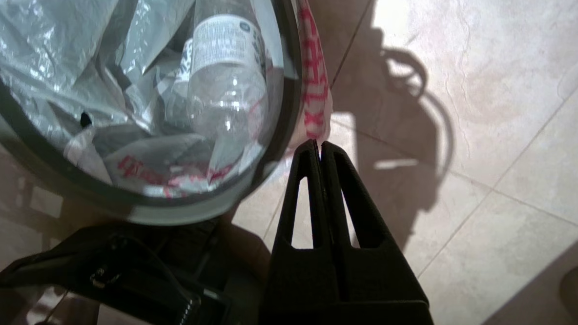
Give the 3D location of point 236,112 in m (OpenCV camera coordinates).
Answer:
(-0.042, -0.039, 0.251)

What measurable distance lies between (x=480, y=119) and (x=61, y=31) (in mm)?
508

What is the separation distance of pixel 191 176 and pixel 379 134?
12.70 inches

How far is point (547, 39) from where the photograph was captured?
39.1 centimetres

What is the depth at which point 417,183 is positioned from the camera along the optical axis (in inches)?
20.45

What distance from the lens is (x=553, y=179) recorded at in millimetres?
473

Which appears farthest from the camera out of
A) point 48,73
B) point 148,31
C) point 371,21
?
point 371,21

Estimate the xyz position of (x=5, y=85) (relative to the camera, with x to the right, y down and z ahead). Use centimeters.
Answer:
(-22.0, -6.0, 24.5)

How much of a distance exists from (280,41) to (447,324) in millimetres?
716

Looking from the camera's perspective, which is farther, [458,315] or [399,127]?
[458,315]

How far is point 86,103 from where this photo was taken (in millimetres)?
280

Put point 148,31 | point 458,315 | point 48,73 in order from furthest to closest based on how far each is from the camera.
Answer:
point 458,315 > point 148,31 > point 48,73

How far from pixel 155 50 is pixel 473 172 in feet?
1.590

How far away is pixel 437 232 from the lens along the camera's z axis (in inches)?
21.83

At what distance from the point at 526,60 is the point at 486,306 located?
1.559 ft

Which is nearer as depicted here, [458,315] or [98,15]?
[98,15]

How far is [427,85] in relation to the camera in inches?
17.55

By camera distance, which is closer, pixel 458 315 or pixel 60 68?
pixel 60 68

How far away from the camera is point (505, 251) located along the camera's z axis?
54.7 cm

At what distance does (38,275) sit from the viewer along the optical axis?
1.332 feet

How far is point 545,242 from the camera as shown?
52.5 centimetres

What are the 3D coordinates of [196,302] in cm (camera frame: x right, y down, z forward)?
(-10.9, 16.5, 36.8)

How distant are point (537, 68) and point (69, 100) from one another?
0.544 metres
